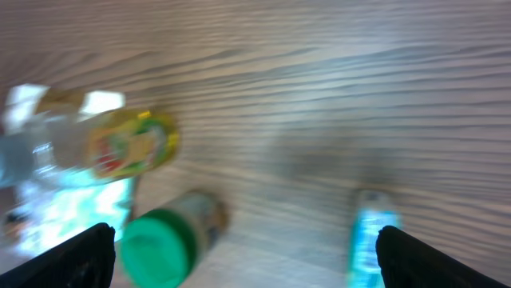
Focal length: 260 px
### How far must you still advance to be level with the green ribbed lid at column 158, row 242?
8 centimeters.

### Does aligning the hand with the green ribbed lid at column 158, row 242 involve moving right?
No.

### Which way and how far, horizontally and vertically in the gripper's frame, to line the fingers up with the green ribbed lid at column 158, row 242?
8 centimeters to the left, 9 centimeters down.

